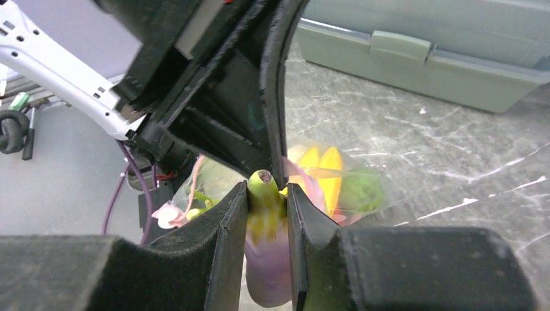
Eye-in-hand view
When the spot at pixel (211,223) and the spot at pixel (163,50) are compared by distance to the camera, the closer is the spot at pixel (211,223).
The camera sees the spot at pixel (385,113) at a depth of 53.5 centimeters.
The distance of the spot at pixel (385,113) from the spot at pixel (184,16) is about 48.9 centimeters.
